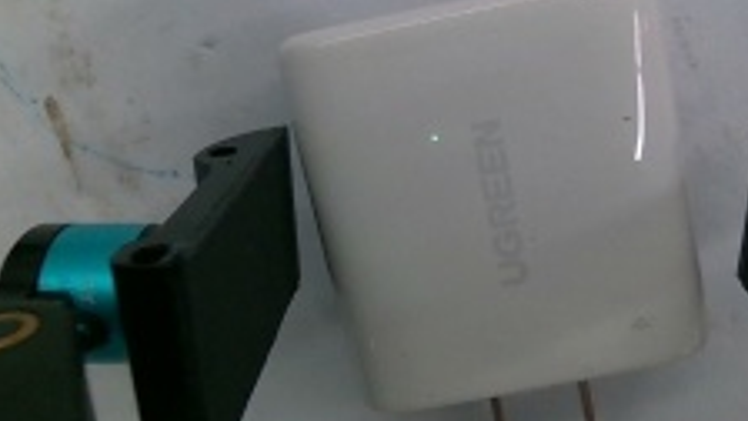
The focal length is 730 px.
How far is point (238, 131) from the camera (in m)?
0.11
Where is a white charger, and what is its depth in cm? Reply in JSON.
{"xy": [485, 105], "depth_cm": 8.5}
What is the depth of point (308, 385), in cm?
11.9
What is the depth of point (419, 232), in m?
0.09
